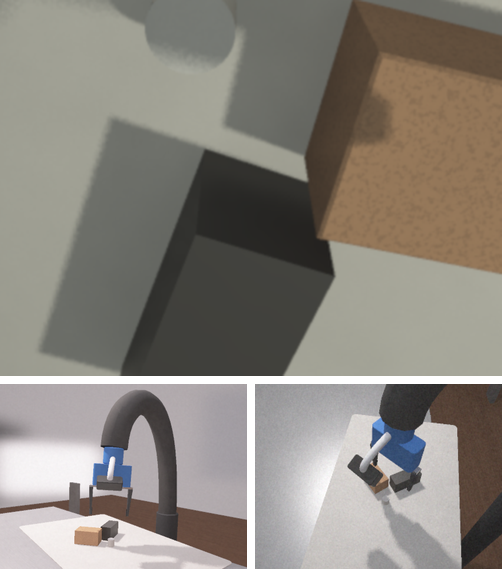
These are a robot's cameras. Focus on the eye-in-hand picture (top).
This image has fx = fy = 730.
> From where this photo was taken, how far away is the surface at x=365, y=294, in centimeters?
20.3cm.
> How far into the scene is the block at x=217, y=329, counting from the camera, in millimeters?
Depth: 159mm.
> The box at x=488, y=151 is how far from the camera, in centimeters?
It's 13.9cm away.
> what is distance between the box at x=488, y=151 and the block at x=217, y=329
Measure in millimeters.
Estimated: 68mm.
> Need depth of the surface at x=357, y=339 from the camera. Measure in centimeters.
Roughly 21.1cm from the viewpoint.
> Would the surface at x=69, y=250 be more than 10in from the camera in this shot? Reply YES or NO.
NO
